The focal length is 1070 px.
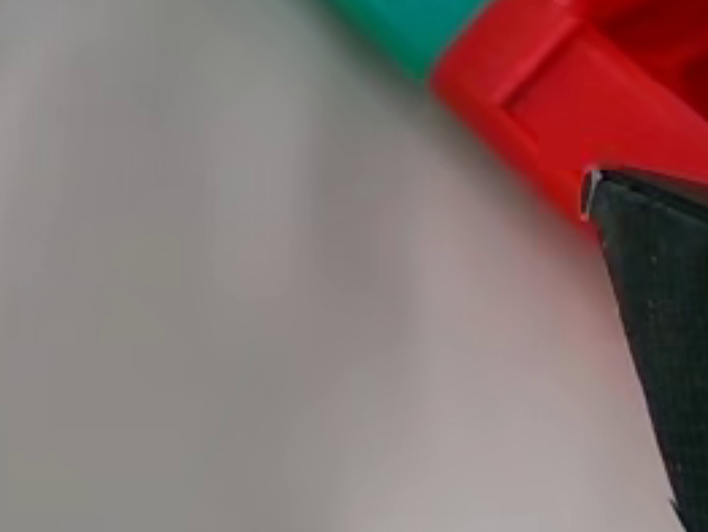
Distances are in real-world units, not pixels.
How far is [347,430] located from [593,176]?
9.6 centimetres

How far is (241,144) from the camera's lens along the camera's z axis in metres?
0.23

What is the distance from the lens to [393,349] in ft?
0.67

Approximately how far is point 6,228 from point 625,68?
0.12 metres

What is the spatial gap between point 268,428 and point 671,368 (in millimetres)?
106

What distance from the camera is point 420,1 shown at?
19.8 centimetres

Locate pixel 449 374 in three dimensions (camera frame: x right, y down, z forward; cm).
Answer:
(1.7, 1.9, 20.5)

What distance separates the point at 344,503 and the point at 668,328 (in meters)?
0.10

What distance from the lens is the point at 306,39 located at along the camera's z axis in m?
0.25

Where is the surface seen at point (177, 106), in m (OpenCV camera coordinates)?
(-0.039, -0.035, 0.232)

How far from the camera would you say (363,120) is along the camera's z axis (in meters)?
0.24

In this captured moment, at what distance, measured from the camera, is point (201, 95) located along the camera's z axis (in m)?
0.23

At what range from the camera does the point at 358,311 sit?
20.9cm

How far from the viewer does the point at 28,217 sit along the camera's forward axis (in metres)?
0.21

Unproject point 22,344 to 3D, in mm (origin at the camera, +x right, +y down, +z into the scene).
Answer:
(-60, 14, 190)

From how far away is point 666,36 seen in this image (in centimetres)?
19.5

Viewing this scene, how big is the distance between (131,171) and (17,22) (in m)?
0.05
